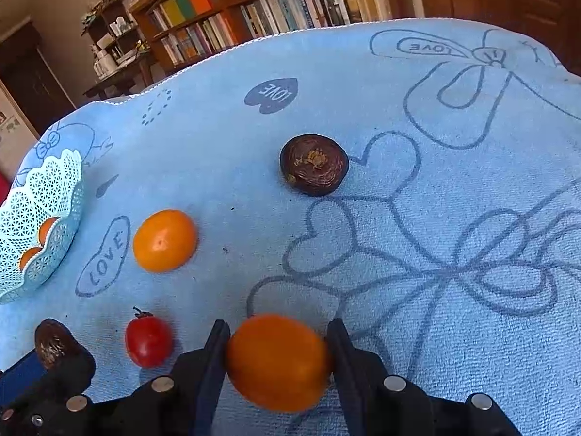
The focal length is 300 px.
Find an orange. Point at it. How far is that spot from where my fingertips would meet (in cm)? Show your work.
Where the fingertips would meet: at (281, 333), depth ~ 12.9 cm
Orange: at (277, 360), depth ~ 9.8 cm
Forward = object depth - fingertip depth = 9.8 - 12.9 = -3.1 cm
Right of the fingertips ~ -0.2 cm
Down from the fingertips ~ 0.1 cm
Distance = sqrt(forward**2 + right**2 + down**2) = sqrt((-3.1)**2 + (-0.2)**2 + 0.1**2) = 3.1 cm
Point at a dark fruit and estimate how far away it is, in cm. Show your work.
Location: (314, 163)
Edge pixels: (282, 149), (343, 178)
Span in the image = sqrt((343 - 282)**2 + (178 - 149)**2) = 68 px
Real span ~ 4.2 cm
Distance from the camera = focal length * real span / span in the image = 300 * 4.2 / 68 = 18.5 cm
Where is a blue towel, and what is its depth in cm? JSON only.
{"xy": [490, 240], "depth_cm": 12.7}
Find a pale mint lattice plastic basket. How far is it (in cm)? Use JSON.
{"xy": [53, 190], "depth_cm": 31.6}
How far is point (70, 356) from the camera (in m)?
0.108
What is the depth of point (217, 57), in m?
0.382
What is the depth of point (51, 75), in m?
3.533
